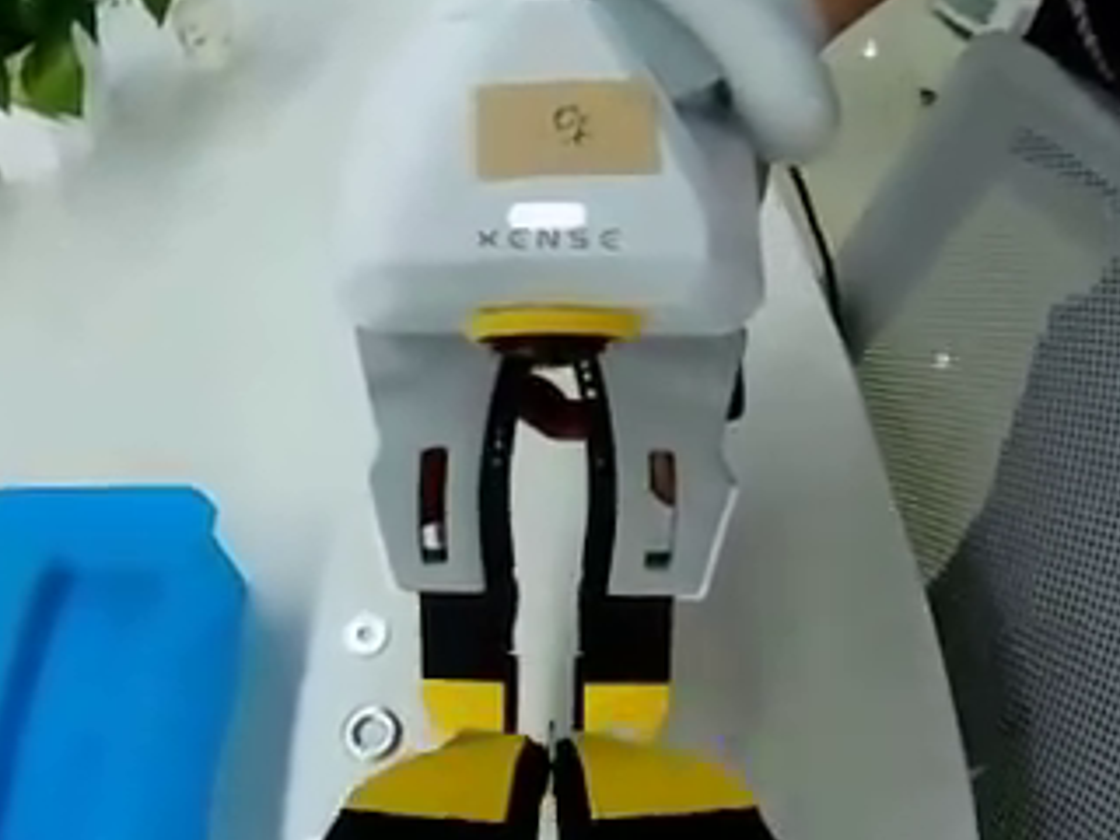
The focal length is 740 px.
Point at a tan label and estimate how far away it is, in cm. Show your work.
Pixel: (593, 127)
Edges: (479, 133), (657, 125)
Size in pixels = √((657 − 479)² + (133 − 125)²) = 178 px
Physical size ≈ 2.4 cm
Distance = focal length × physical size / size in pixels = 740 × 2.4 / 178 = 10.0 cm
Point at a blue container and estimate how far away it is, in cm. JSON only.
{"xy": [43, 799], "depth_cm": 19.6}
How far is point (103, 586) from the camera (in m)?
0.261
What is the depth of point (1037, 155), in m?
0.253
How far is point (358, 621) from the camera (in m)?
0.252
